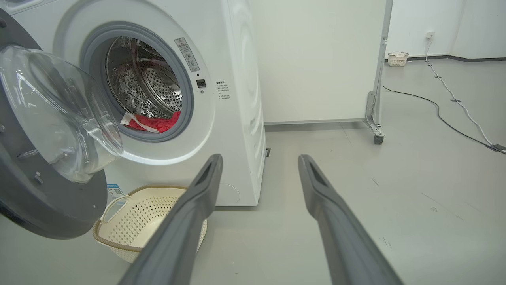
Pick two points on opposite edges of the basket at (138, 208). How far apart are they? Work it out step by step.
Actual span ≈ 23.1 cm
Edges: (110, 248), (155, 186)
Span in pixels = sqrt((155 - 110)^2 + (248 - 186)^2) = 77 px
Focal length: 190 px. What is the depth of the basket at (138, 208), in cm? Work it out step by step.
Depth = focal length * actual span / span in pixels = 190 * 23.1 / 77 = 57.0 cm
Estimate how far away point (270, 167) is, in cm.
90.7
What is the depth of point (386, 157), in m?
0.850
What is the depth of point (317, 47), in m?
0.877
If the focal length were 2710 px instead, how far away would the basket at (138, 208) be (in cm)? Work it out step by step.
Depth = focal length * actual span / span in pixels = 2710 * 23.1 / 77 = 813.0 cm
